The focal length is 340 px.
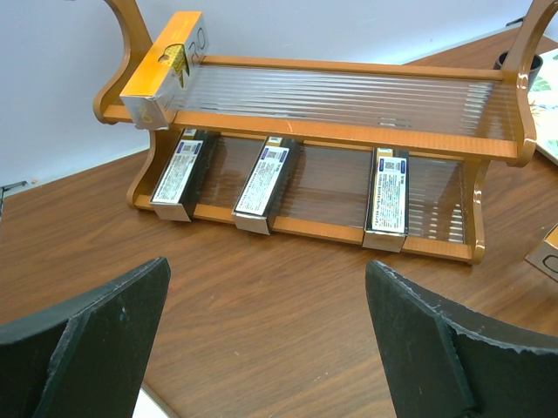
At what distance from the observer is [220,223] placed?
502 millimetres

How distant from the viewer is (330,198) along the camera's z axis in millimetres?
503

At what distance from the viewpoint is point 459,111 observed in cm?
37.7

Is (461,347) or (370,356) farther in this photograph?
(370,356)

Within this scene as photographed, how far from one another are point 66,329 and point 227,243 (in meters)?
0.41

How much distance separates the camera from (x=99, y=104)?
16.29 inches

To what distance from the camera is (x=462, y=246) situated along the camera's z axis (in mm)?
417

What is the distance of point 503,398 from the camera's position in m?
0.06

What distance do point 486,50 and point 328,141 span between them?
0.56 meters

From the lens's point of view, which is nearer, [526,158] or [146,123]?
[526,158]

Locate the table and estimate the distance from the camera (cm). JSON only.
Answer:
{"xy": [266, 279], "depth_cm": 44.4}

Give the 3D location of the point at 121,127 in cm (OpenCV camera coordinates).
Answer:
(-29.3, -15.1, 60.6)

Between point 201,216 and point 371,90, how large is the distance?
281mm

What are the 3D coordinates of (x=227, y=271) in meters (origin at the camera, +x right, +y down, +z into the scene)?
(-0.077, 0.080, 0.456)

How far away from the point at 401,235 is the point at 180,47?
1.132ft

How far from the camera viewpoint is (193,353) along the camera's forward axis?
396mm

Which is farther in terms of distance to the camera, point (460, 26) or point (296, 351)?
point (460, 26)

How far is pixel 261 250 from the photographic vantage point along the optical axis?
470 mm
